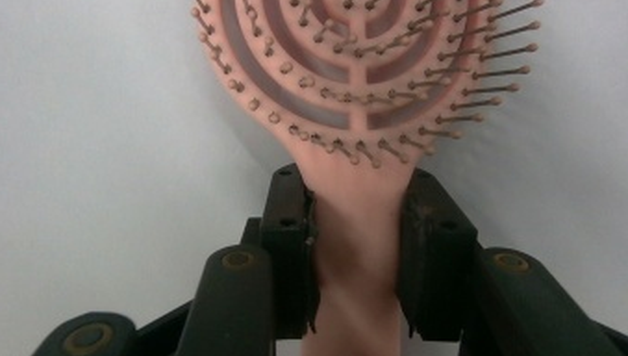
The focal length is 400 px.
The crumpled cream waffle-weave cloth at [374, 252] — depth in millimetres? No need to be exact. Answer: not visible
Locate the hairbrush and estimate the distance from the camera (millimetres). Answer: [364, 65], 81 millimetres
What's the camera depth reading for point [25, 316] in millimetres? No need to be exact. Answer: 112
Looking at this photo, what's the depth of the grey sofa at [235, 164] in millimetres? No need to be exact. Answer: no grey sofa in this image
